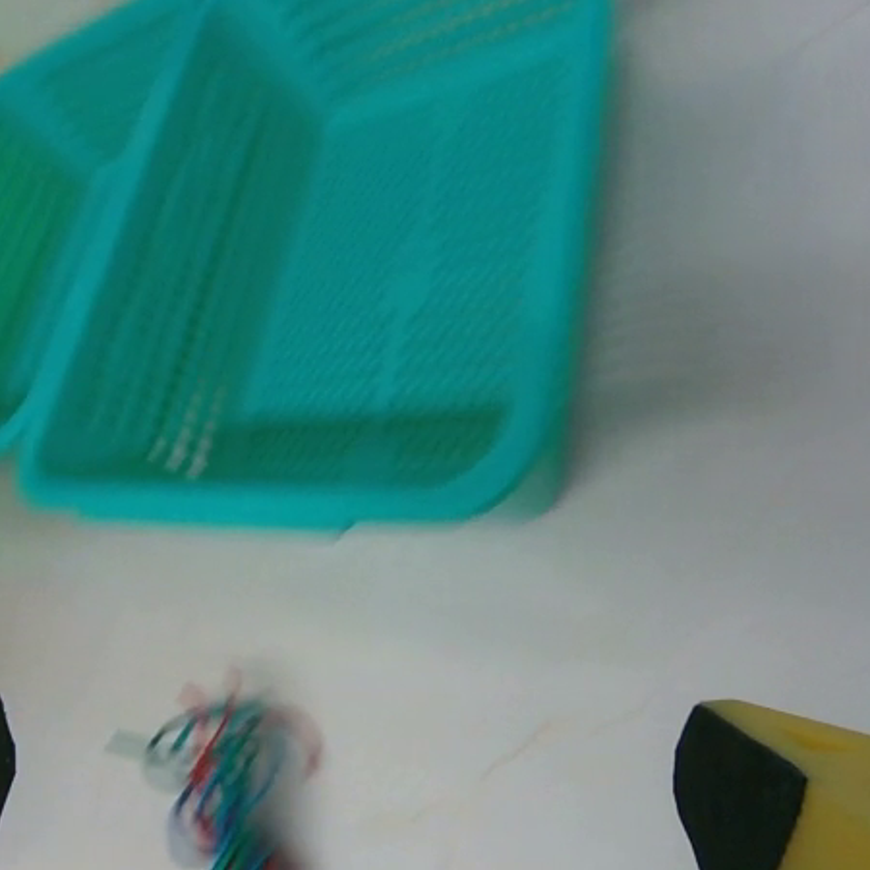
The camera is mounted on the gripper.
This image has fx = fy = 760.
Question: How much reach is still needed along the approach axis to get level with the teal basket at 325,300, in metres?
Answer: 0.365 m

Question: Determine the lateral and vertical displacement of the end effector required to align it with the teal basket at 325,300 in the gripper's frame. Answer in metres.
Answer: 0.009 m to the left and 0.043 m down

